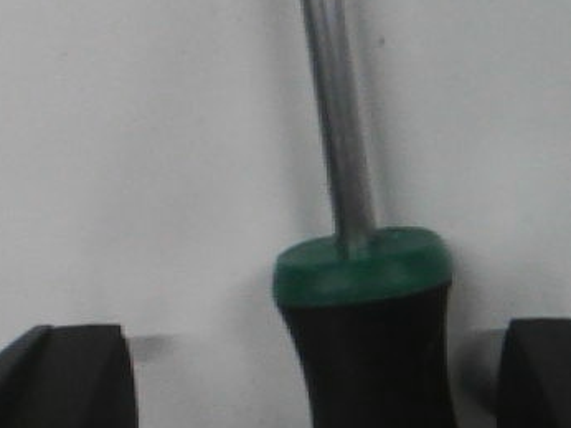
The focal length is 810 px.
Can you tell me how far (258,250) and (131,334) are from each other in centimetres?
2.6

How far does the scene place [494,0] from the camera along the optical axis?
0.394 ft

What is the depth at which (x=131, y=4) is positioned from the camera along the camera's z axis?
0.13 meters

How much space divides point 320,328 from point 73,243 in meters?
0.05

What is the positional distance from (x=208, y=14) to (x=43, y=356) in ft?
0.18

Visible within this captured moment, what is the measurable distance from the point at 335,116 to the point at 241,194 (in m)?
0.02

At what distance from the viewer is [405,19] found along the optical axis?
122 millimetres

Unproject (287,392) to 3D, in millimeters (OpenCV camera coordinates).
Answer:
(1, 29, 136)

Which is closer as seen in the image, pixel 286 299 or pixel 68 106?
pixel 286 299

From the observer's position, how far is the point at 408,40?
0.12 m

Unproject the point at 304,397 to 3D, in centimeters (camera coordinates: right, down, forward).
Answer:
(0.3, 3.0, 13.5)

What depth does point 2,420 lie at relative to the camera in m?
0.09

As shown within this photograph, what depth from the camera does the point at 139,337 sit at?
138mm

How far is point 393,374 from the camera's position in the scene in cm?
10.6

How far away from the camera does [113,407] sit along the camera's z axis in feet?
0.35

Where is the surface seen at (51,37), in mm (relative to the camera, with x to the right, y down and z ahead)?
(-37, -28, 131)

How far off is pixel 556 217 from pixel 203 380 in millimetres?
63

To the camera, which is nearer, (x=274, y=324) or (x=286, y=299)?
(x=286, y=299)

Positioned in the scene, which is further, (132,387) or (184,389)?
(184,389)

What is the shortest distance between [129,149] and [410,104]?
0.149ft

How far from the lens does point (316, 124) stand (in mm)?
127
